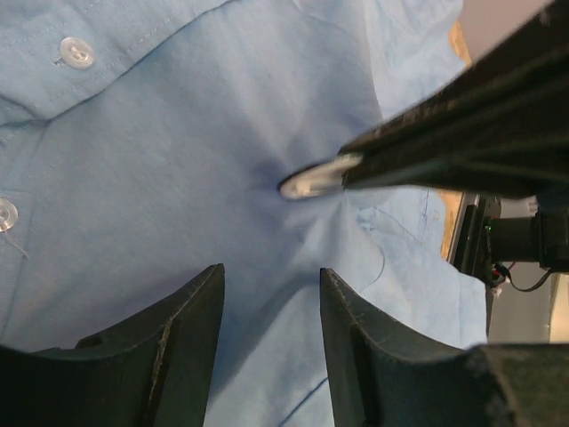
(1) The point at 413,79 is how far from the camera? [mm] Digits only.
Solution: 366
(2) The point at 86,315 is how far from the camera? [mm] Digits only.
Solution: 132
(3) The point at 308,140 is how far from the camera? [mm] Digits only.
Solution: 221
